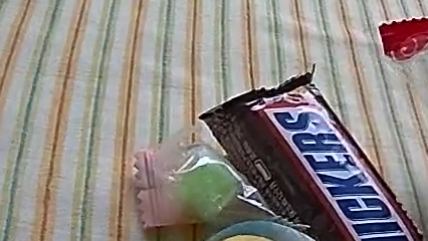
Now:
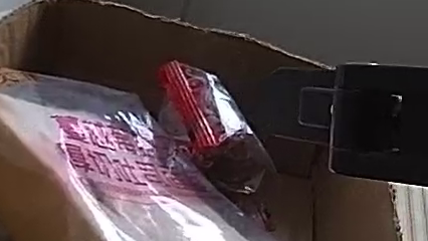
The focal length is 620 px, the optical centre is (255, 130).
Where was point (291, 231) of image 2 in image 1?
out of view
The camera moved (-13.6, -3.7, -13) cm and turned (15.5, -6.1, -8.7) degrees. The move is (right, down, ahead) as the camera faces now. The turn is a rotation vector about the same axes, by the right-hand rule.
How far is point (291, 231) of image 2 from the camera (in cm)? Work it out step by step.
In image 1: out of view, so can't triangulate
Depth ~ 28.1 cm
